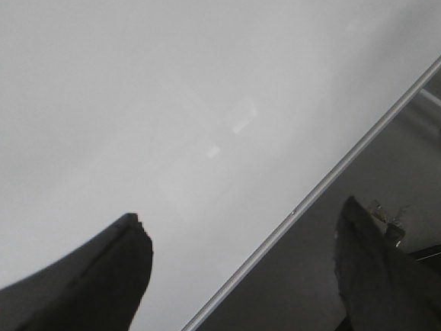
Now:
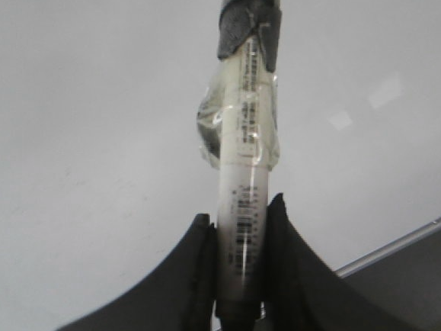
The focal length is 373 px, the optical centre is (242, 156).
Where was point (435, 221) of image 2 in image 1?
[293, 211]
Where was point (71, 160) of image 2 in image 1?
out of view
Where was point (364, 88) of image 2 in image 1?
[193, 107]
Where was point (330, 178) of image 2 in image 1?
[189, 197]
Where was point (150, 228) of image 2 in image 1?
hidden
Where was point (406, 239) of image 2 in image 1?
[275, 235]
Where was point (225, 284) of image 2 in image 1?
moved
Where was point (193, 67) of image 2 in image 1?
[6, 117]
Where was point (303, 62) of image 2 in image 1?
[127, 92]
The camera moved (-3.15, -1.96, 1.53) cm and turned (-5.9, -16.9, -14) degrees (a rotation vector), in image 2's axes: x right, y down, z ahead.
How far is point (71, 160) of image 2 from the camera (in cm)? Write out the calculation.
Match in image 1: out of view, so can't triangulate
Depth ≈ 30.2 cm
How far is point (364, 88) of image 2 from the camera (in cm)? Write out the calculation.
Match in image 1: (193, 107)
Lens distortion: small
Without the rotation = (193, 107) rotated by (5.9, 16.9, 14) degrees = (322, 70)
Parallax in x = 322 − 364 = -42 px
Pixels from centre = 322 − 242 = 80 px
Depth = (focal length × move right − pixels from centre × move ahead) ÷ parallax = (373 × (-3.15) − 80 × 1.53) ÷ (-42) = (-1174.95 − 122.4) ÷ (-42) = -1297.35 ÷ (-42) = 30.9 cm
